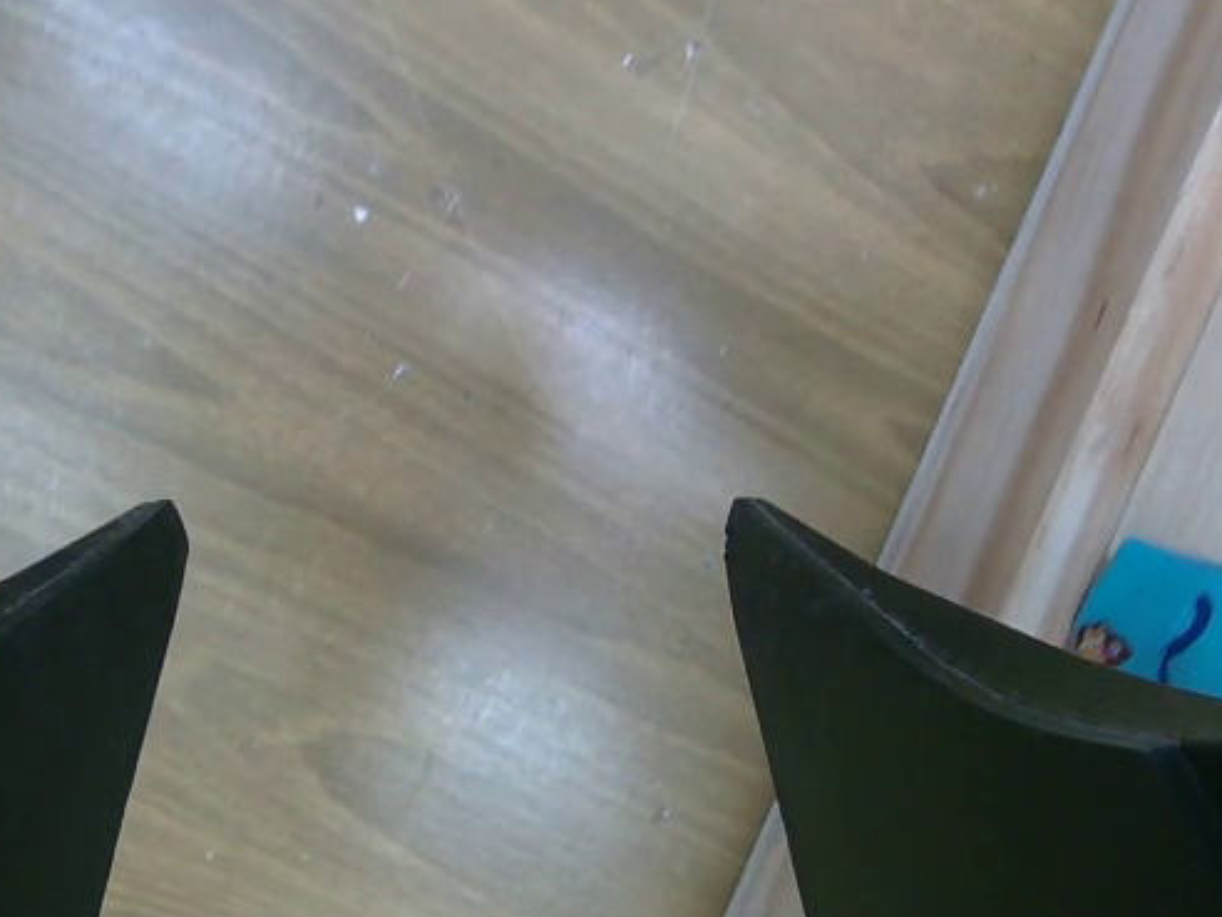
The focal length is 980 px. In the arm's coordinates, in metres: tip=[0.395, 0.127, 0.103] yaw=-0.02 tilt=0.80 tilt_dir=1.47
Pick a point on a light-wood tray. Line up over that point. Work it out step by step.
Light-wood tray: at (1079, 366)
Where the gripper would land: (433, 450)
Offset right in the picture ≈ 0.134 m
Offset up in the picture ≈ 0.020 m
Picture right, in the arm's axes = (cos(yaw), sin(yaw)) = (cos(-0.02), sin(-0.02)) = (1.000, -0.020)
Picture up, in the arm's axes = (-sin(yaw), cos(yaw)) = (0.020, 1.000)
Move = offset right × picture right + offset up × picture up = 0.134 × (1.000, -0.020) + 0.020 × (0.020, 1.000) = (0.134, 0.017) m
New position = tip + move = (0.395, 0.127) + (0.134, 0.017) = (0.529, 0.144) m
Length of the move = √(0.134² + 0.017²) = 0.135 m
Lined up before moving (within 0.02 m)? 0.135 ≥ 0.02, so no
